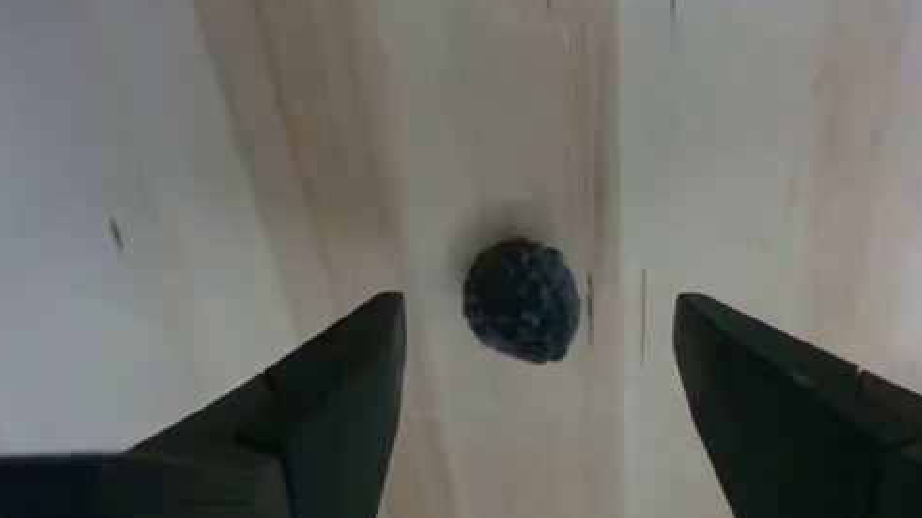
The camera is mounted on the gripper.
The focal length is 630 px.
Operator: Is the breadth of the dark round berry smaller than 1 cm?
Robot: nope
